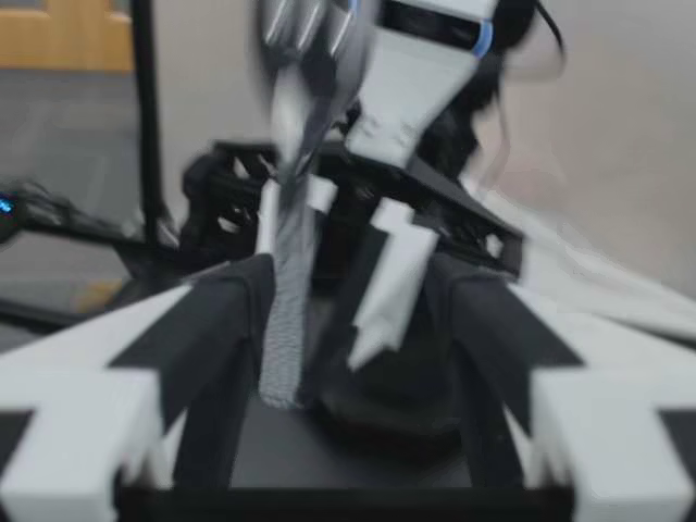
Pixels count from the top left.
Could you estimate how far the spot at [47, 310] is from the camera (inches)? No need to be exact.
approx. 27 inches

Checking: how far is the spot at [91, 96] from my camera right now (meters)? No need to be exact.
approx. 3.05 meters

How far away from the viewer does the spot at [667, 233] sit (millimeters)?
approx. 855 millimeters

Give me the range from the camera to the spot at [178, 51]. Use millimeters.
approx. 732 millimeters

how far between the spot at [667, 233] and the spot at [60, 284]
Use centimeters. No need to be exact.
approx. 72 centimeters

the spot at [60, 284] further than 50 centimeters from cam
yes

